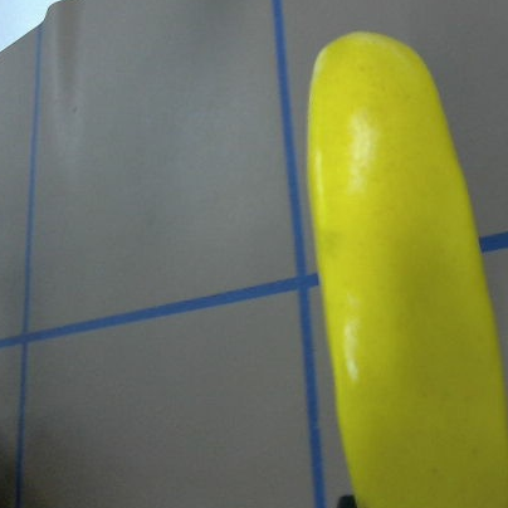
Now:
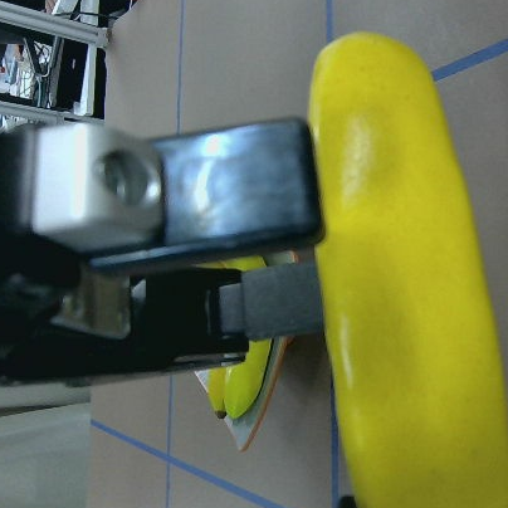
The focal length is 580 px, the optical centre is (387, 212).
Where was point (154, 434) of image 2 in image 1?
out of view
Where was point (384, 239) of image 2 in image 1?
moved
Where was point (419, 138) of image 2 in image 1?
moved
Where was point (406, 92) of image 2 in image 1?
moved
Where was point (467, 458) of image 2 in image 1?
moved
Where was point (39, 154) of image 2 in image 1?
out of view
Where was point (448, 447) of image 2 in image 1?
moved
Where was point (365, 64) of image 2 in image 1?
moved
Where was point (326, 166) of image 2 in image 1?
moved
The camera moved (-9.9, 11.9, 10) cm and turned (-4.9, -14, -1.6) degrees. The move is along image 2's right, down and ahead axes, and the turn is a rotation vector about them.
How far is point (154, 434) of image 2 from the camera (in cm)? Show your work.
Match in image 1: out of view, so can't triangulate
Depth: about 88.2 cm
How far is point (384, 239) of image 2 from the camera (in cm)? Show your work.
Match in image 1: it moved, so can't triangulate
Depth: about 10.7 cm
